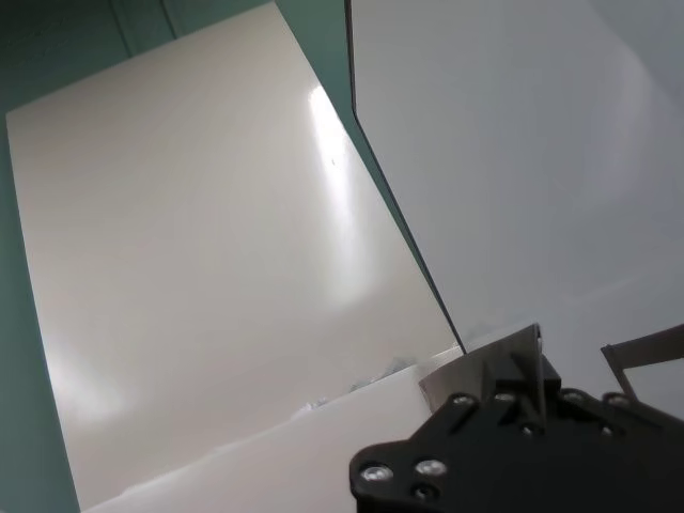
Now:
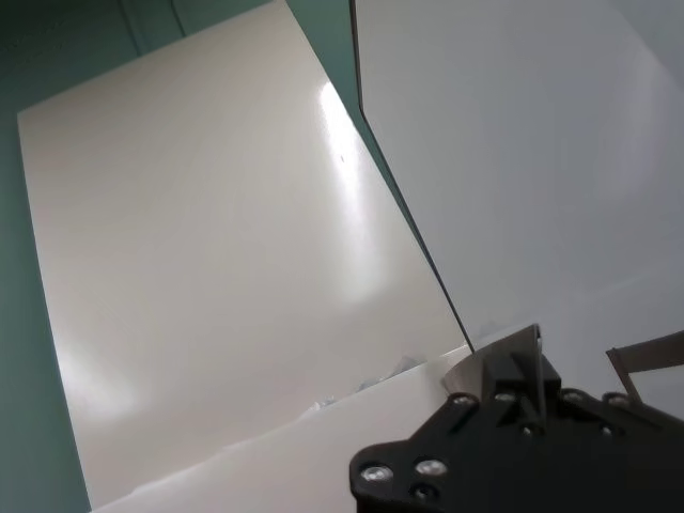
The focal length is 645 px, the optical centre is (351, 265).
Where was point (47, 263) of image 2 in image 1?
[36, 265]
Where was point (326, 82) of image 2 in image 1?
[317, 86]
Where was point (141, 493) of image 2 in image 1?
[132, 495]
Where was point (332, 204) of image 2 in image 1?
[323, 207]
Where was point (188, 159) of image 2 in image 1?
[179, 162]
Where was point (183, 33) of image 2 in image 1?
[174, 35]
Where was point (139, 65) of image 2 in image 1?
[129, 67]
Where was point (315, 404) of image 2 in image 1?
[307, 405]
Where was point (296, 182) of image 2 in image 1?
[287, 184]
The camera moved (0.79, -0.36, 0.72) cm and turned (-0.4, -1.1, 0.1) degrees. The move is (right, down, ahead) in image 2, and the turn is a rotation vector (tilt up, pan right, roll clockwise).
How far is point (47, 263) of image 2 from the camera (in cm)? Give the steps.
Same point in image 1: (36, 265)
Lens distortion: small
Corrected for the turn = (36, 265) rotated by (0.4, 1.1, -0.1) degrees = (51, 261)
Shift in x = 51 - 47 = 4 px, too small to triangulate
Depth by eye: about 152.1 cm
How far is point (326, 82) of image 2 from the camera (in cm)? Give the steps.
Same point in image 1: (317, 86)
Lens distortion: small
Corrected for the turn = (317, 86) rotated by (0.4, 1.1, -0.1) degrees = (329, 81)
Shift in x = 329 - 326 = 3 px, too small to triangulate
Depth by eye: about 159.4 cm
